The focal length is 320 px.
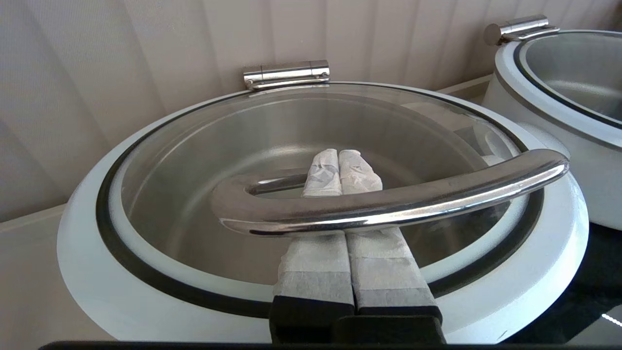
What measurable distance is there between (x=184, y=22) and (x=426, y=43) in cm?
38.0

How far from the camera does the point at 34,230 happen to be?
378 millimetres

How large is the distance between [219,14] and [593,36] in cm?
58.5

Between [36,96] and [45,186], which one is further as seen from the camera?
[45,186]

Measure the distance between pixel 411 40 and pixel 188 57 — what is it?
1.137 ft

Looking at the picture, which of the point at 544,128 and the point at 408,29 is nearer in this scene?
the point at 544,128

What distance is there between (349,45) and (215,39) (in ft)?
0.64

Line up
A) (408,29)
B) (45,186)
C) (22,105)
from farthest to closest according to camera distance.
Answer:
1. (408,29)
2. (45,186)
3. (22,105)

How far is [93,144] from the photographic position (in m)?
0.40

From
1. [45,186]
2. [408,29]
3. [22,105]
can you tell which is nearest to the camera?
[22,105]

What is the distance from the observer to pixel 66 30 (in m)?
0.33

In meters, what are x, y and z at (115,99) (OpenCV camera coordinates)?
(-0.239, -0.097, 0.382)

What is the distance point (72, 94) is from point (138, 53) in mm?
88

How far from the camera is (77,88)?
35.8cm

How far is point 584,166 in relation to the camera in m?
0.34

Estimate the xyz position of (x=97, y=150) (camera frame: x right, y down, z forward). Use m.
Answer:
(-0.277, -0.037, 0.406)

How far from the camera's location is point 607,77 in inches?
20.71

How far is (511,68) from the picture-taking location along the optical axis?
407 mm

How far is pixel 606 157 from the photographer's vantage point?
0.32m

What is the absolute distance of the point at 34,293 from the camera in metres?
0.34

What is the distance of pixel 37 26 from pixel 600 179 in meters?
0.61

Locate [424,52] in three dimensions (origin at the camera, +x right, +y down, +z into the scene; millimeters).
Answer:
(193, -217, 537)
